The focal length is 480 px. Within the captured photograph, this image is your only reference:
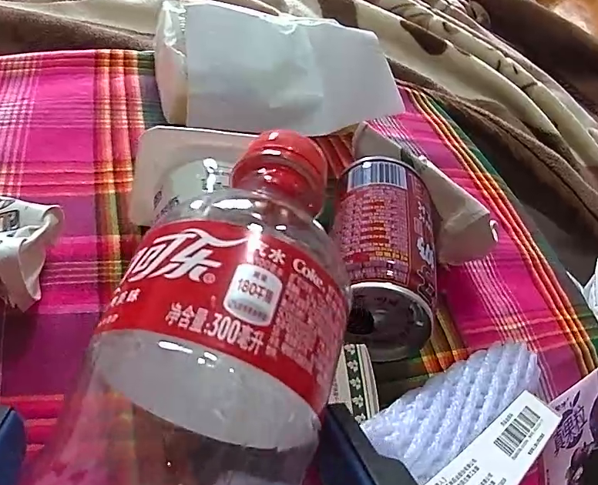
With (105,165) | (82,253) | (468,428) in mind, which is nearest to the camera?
(468,428)

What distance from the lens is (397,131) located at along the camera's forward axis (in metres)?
0.365

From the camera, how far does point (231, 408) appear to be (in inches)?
3.39

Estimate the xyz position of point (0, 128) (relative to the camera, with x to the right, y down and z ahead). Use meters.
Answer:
(-0.168, -0.072, 0.231)

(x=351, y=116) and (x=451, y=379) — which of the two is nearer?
(x=451, y=379)

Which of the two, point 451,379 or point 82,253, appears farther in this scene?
point 82,253

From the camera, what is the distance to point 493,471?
12.1 cm

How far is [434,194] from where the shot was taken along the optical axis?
24.1 cm

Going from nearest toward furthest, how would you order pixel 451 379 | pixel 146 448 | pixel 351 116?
1. pixel 146 448
2. pixel 451 379
3. pixel 351 116

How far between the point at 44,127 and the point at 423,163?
21.2cm

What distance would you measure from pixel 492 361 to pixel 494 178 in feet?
0.760

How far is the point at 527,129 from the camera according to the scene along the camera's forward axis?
678 millimetres

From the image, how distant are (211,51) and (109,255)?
0.135 m

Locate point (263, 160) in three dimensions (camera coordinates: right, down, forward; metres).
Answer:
(-0.010, -0.024, 0.140)

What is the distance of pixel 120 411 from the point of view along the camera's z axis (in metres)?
0.083

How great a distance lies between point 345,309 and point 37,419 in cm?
11.2

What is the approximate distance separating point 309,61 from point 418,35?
1.681ft

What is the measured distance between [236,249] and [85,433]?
0.169ft

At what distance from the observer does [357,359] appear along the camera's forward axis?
166mm

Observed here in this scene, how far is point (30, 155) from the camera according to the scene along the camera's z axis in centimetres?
22.5

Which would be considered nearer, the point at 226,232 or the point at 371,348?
the point at 226,232

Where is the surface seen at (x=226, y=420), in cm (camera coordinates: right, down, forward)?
(-1.3, 3.4, 8.5)

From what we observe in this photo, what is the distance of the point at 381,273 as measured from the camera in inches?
7.07
